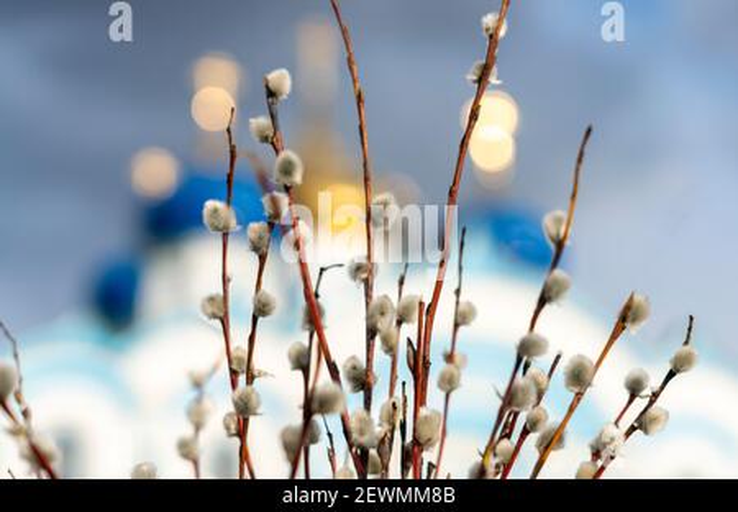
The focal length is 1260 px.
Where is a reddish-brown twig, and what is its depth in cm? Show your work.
Location: (310, 288)
Opposite edges: (264, 81), (359, 475)
Size in the image = sqrt((359 - 264)**2 + (475 - 81)**2) = 405 px
True size ~ 23.0 cm
Depth = focal length * true size / size in the image = 1260 * 23.0 / 405 = 71.6 cm
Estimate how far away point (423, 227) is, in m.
0.761
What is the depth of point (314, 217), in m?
0.773
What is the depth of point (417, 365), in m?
0.768
